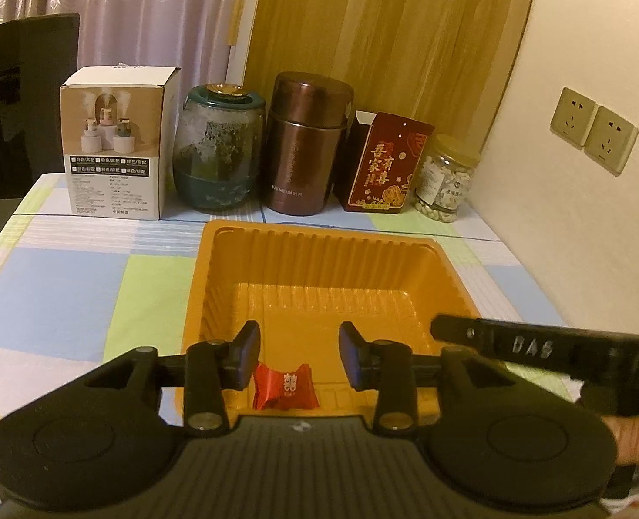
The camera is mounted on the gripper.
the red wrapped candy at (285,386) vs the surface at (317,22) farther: surface at (317,22)
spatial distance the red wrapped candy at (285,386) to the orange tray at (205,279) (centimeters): 11.0
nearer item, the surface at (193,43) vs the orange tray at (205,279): orange tray at (205,279)
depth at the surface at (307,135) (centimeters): 40.4
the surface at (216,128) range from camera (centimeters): 35.5
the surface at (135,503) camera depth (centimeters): 3.4
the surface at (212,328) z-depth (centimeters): 25.4
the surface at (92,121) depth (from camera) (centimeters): 27.6
